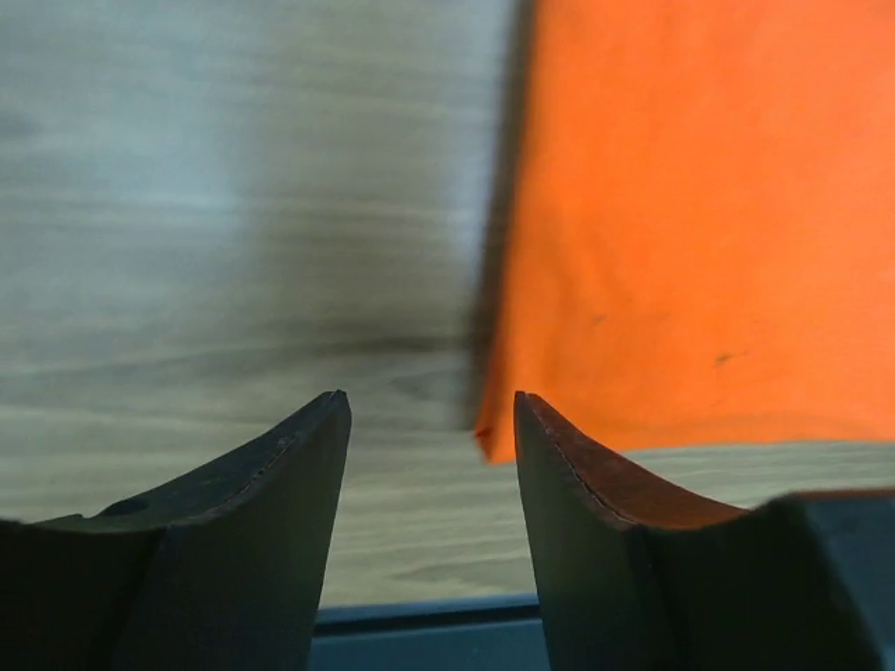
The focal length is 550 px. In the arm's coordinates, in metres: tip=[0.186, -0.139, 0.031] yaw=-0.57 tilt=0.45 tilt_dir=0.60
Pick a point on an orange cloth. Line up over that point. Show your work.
Orange cloth: pixel (701, 276)
Going straight down, the gripper lands at: (418, 363)
Offset right in the picture ≈ 0.088 m
Offset up in the picture ≈ 0.023 m
Picture right, in the arm's axes = (cos(yaw), sin(yaw)) = (cos(-0.57), sin(-0.57)) = (0.842, -0.540)
Picture up, in the arm's axes = (-sin(yaw), cos(yaw)) = (0.540, 0.842)
Move = offset right × picture right + offset up × picture up = 0.088 × (0.842, -0.540) + 0.023 × (0.540, 0.842) = (0.087, -0.028) m
Target = tip + move = (0.186, -0.139) + (0.087, -0.028) = (0.273, -0.167) m
Length of the move = √(0.087² + (-0.028)²) = 0.091 m
Lined up before the move (within 0.02 m)? 0.091 ≥ 0.02, so no
